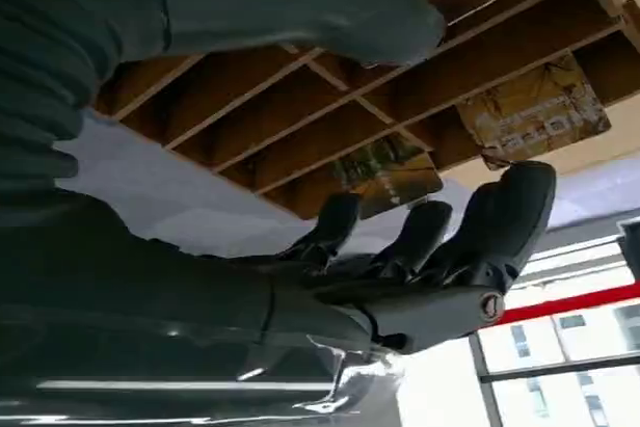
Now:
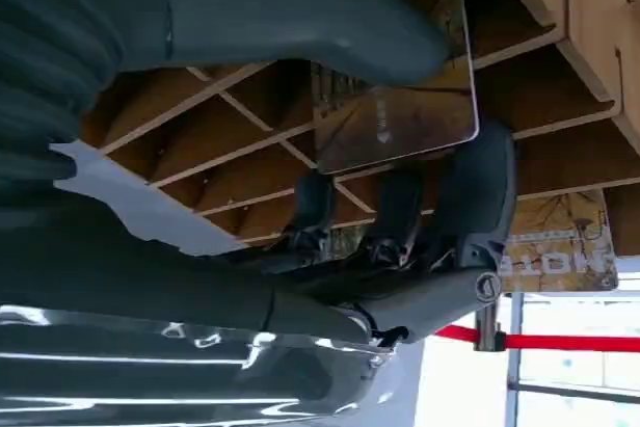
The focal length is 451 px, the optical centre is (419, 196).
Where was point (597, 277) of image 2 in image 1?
[594, 125]
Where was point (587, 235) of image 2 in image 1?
[575, 96]
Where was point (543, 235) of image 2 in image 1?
[540, 106]
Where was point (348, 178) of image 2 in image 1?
[371, 88]
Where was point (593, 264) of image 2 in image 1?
[587, 116]
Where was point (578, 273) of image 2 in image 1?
[577, 127]
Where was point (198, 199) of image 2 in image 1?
[214, 162]
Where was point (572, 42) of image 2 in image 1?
out of view
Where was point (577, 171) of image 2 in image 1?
[560, 39]
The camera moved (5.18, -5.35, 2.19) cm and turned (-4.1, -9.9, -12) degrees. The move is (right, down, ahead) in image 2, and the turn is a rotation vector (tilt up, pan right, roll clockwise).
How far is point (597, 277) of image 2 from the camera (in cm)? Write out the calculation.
Same point in image 1: (594, 125)
Lens distortion: small
With the camera's turn undone = (594, 125) rotated by (4.1, 9.9, 12) degrees = (710, 134)
Parallax in y = 134 − 277 = -143 px
Pixels from centre = 134 − 196 = -62 px
Depth = (focal length × move down − pixels from centre × move ahead) ÷ parallax = (451 × (-5.35) − (-62) × 2.19) ÷ (-143) = (-2412.85 − (-135.78)) ÷ (-143) = -2277.07 ÷ (-143) = 15.9 cm
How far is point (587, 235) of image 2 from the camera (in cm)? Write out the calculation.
Same point in image 1: (575, 96)
Lens distortion: small
With the camera's turn undone = (575, 96) rotated by (4.1, 9.9, 12) degrees = (695, 99)
Parallax in y = 99 − 235 = -136 px
Pixels from centre = 99 − 196 = -97 px
Depth = (focal length × move down − pixels from centre × move ahead) ÷ parallax = (451 × (-5.35) − (-97) × 2.19) ÷ (-136) = (-2412.85 − (-212.43)) ÷ (-136) = -2200.42 ÷ (-136) = 16.2 cm
